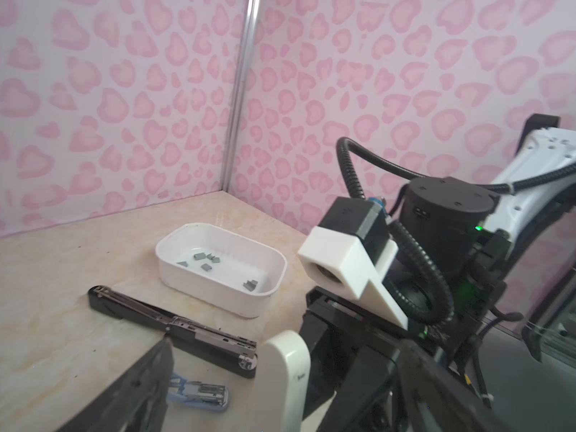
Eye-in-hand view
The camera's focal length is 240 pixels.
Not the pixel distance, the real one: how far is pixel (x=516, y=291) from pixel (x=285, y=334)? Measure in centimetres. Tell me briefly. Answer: About 75.3 cm apart.
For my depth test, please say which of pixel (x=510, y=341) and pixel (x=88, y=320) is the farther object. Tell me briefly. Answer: The more distant is pixel (x=510, y=341).
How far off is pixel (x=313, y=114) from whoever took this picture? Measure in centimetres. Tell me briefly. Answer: About 77.8 cm.
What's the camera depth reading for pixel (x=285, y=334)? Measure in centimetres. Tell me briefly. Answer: Depth: 12.0 cm.
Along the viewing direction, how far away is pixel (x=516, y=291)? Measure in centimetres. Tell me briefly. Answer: It's about 60.7 cm away.
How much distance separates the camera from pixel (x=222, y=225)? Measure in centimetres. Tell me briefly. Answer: Looks like 71.5 cm.
